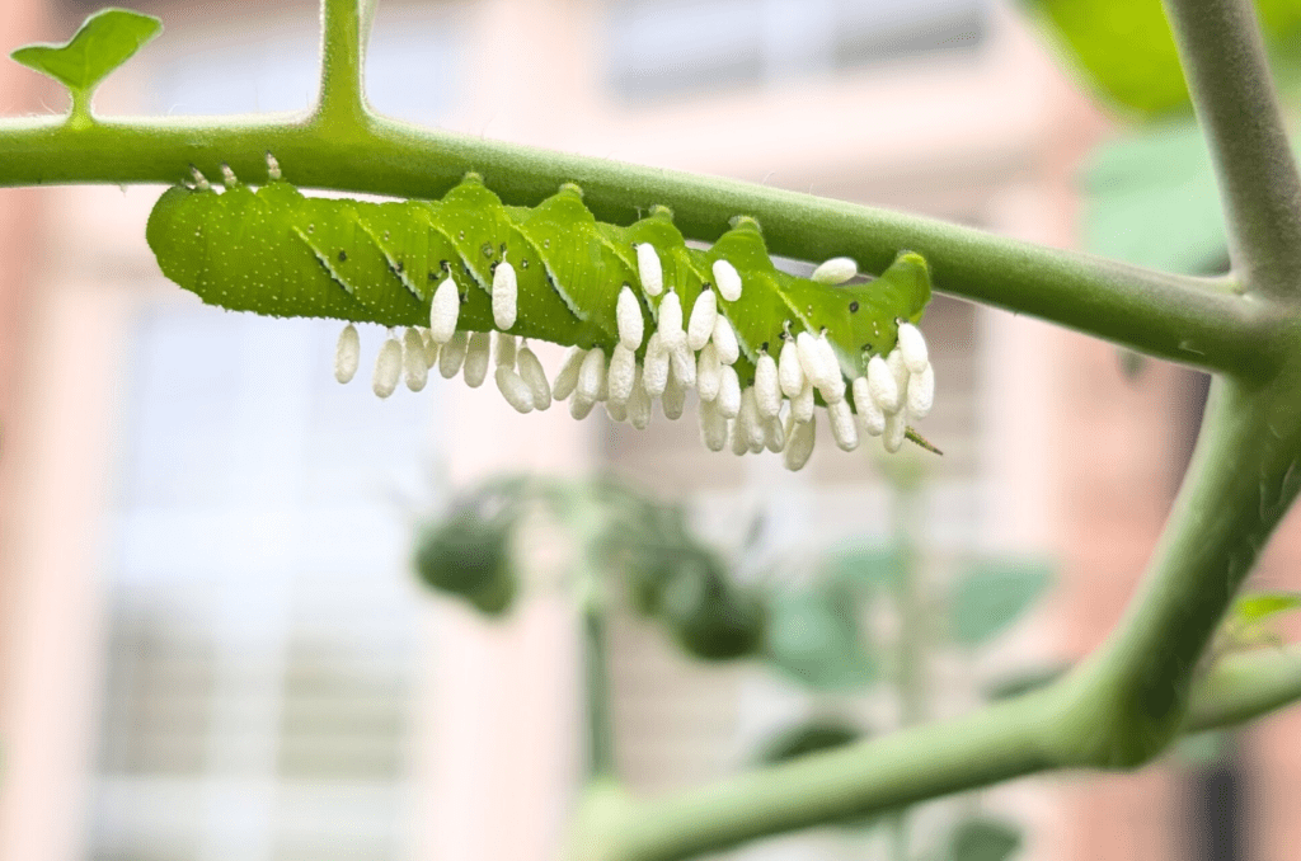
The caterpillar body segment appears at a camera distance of 0.180 meters.
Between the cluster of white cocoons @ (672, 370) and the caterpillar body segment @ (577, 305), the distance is 0.011 meters.
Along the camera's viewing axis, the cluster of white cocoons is 0.174 meters out.
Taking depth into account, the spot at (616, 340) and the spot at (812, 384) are 0.017 meters apart.
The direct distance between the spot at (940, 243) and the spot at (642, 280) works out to 0.027 meters.
